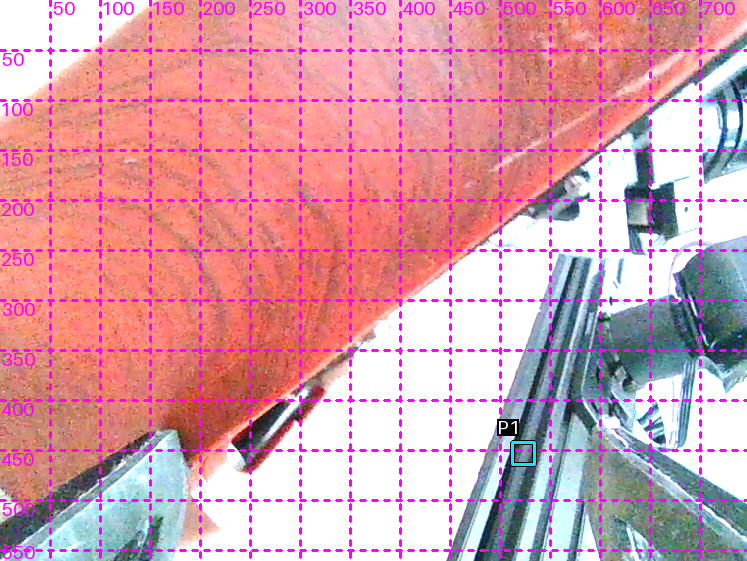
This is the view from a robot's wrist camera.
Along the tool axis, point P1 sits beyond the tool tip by 6.3 inches.
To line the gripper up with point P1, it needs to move 3.2 inches right.
